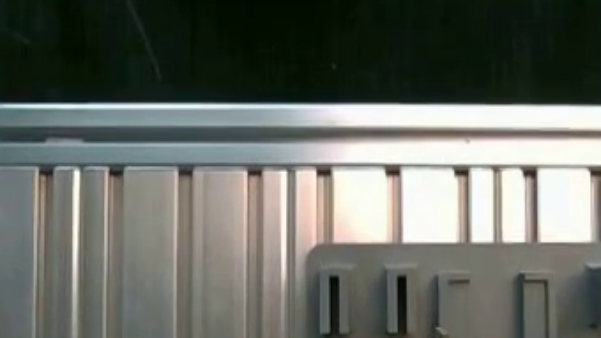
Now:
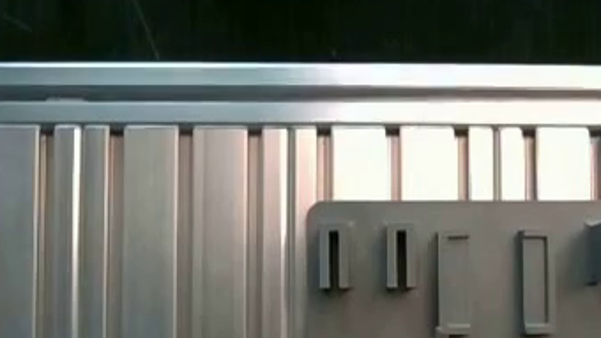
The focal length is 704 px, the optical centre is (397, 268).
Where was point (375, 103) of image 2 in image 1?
[375, 144]
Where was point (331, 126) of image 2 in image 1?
[331, 167]
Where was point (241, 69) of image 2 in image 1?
[241, 111]
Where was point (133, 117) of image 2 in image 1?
[133, 159]
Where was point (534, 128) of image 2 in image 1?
[535, 168]
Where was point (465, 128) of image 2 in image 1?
[466, 168]
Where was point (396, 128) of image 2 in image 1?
[397, 168]
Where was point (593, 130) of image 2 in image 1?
[594, 170]
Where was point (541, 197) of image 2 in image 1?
[542, 239]
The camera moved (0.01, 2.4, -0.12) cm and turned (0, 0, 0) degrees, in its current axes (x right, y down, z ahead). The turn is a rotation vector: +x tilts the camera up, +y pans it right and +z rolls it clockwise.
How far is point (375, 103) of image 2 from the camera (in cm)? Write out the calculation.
In image 1: (375, 144)
Lens distortion: small
Corrected for the turn = (375, 144) rotated by (0, 0, 0) degrees = (375, 144)
Shift in y = 144 - 103 = 41 px
Pixels from centre = 144 - 268 = -124 px
Depth = (focal length * move down - pixels from centre * move ahead) / shift = (704 * 2.4 - (-124) * (-0.12)) / 41 = (1689.6 - 14.88) / 41 = 1674.72 / 41 = 40.8 cm
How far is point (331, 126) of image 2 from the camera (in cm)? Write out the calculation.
In image 1: (331, 167)
Lens distortion: small
Corrected for the turn = (331, 167) rotated by (0, 0, 0) degrees = (331, 167)
Shift in y = 167 - 126 = 41 px
Pixels from centre = 167 - 268 = -101 px
Depth = (focal length * move down - pixels from centre * move ahead) / shift = (704 * 2.4 - (-101) * (-0.12)) / 41 = (1689.6 - 12.12) / 41 = 1677.48 / 41 = 40.9 cm
